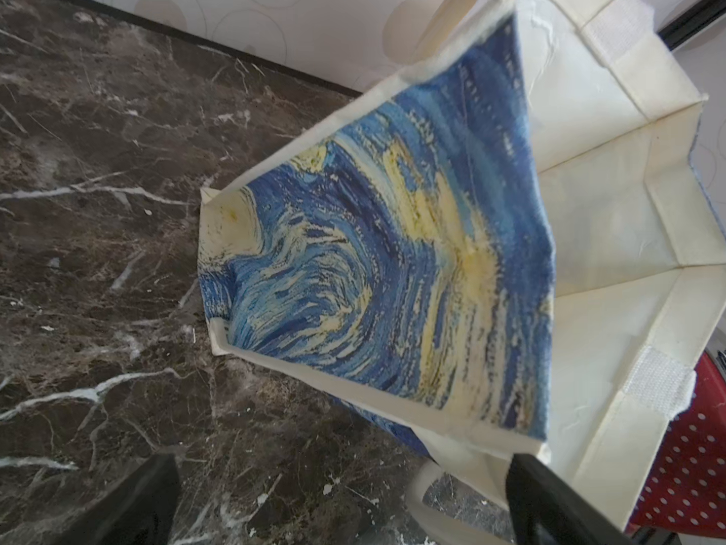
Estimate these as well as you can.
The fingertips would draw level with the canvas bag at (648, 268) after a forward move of 17.3 centimetres.
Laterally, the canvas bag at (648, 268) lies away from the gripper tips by 23.4 centimetres right.
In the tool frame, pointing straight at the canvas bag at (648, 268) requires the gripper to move down.
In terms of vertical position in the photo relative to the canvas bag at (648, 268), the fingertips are further down.
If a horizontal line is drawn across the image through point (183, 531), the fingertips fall above it.
